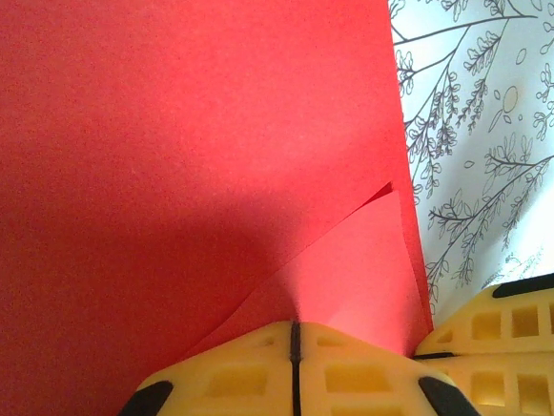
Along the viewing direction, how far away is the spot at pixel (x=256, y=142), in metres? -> 0.073 metres
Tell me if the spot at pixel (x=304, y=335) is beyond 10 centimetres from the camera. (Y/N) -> N
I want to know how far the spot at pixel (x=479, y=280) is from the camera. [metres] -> 0.147 metres
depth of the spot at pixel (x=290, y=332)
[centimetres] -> 8.2 centimetres
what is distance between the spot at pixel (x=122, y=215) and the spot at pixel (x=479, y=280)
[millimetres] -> 139 millimetres
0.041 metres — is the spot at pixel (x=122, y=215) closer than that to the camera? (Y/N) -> N
